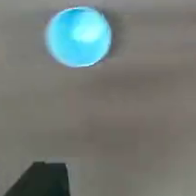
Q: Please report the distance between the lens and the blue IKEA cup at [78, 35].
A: 53.1 centimetres
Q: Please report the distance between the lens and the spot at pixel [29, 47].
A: 55.0 centimetres
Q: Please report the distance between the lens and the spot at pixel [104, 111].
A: 58.4 centimetres
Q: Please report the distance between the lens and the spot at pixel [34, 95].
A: 58.0 centimetres
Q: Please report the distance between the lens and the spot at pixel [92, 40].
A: 52.9 centimetres
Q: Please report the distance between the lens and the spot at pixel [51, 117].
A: 59.4 centimetres
